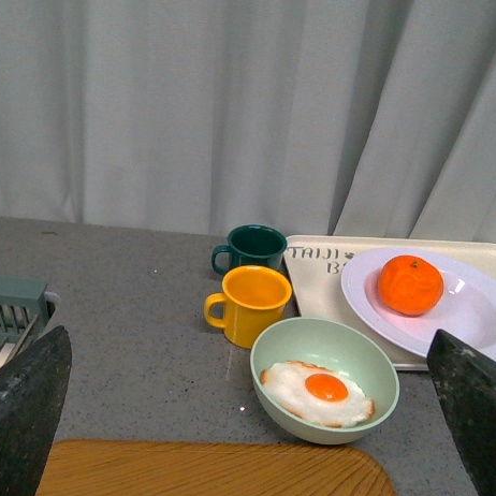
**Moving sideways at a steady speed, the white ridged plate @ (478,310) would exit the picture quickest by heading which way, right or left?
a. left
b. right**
b

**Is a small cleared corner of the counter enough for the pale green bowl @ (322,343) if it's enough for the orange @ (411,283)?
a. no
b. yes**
a

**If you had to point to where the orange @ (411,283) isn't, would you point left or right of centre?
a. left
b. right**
a

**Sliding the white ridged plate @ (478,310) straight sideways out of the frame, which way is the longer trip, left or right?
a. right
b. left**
b

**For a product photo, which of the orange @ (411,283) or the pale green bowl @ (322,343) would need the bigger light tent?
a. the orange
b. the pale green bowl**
b

